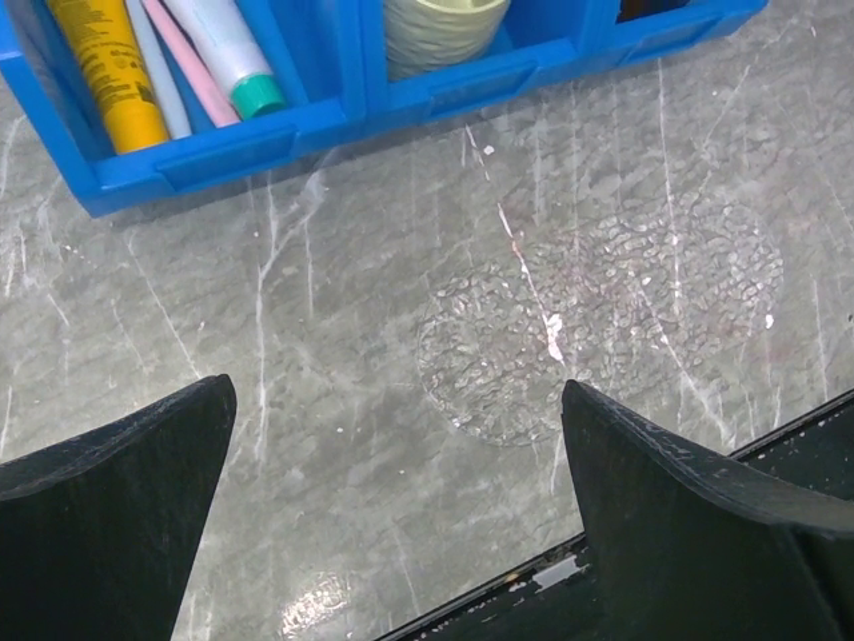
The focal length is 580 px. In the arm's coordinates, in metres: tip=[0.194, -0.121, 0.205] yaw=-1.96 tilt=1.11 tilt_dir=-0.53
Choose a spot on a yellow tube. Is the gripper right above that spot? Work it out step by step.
Yellow tube: at (100, 52)
Where the gripper would land: (320, 418)
Offset right in the picture ≈ -0.129 m
Offset up in the picture ≈ 0.187 m
Picture right, in the arm's axes = (cos(yaw), sin(yaw)) = (cos(-1.96), sin(-1.96)) = (-0.379, -0.925)
Picture up, in the arm's axes = (-sin(yaw), cos(yaw)) = (0.925, -0.379)
Move = offset right × picture right + offset up × picture up = -0.129 × (-0.379, -0.925) + 0.187 × (0.925, -0.379) = (0.222, 0.048) m
Target = tip + move = (0.194, -0.121) + (0.222, 0.048) = (0.416, -0.073) m
Length of the move = √(0.222² + 0.048²) = 0.227 m
Lined up (within 0.02 m)? 0.227 ≥ 0.02, so no
